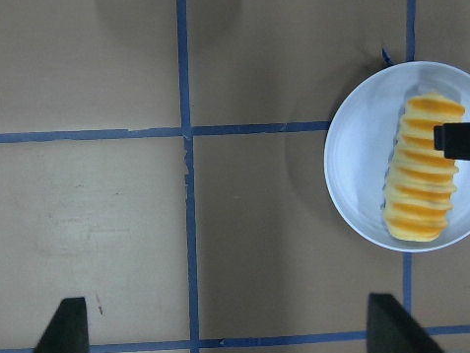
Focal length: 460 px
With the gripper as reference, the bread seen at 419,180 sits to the right.
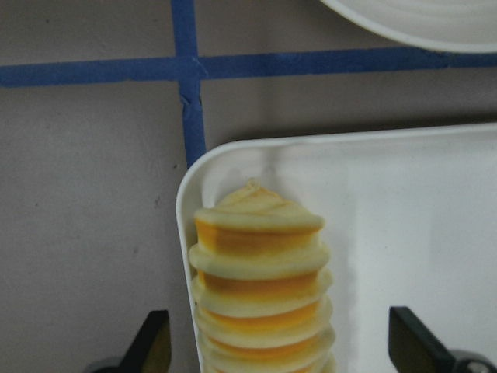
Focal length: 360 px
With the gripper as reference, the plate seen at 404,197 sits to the right.
